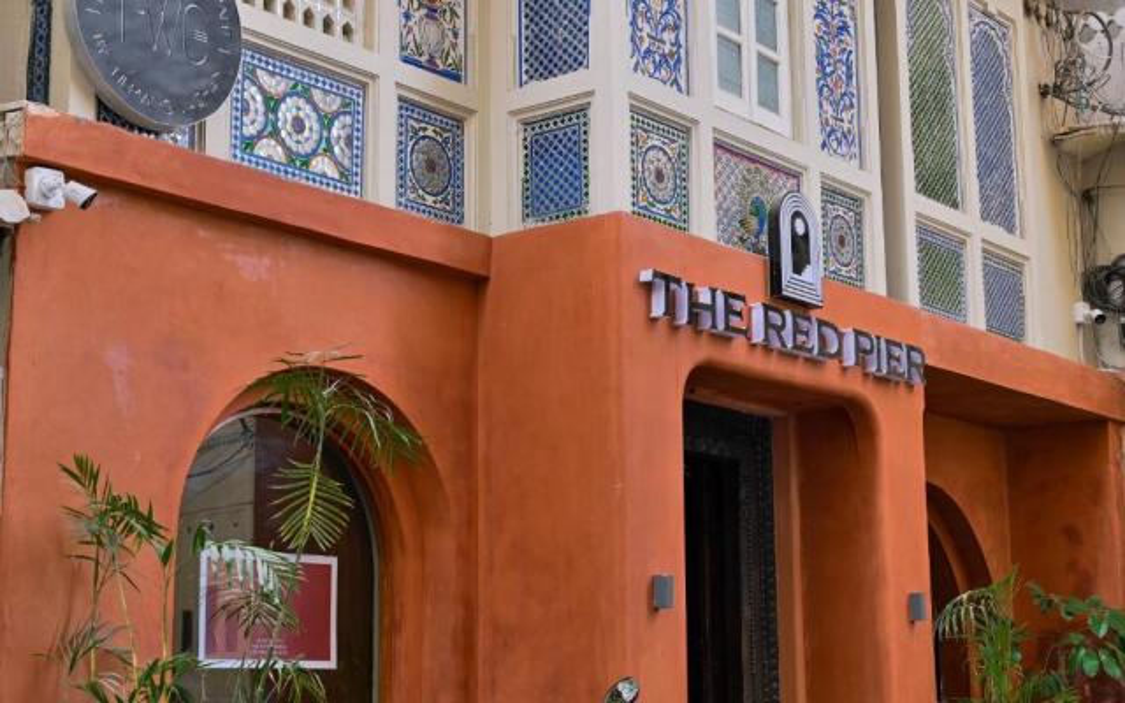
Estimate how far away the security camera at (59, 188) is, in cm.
738.3
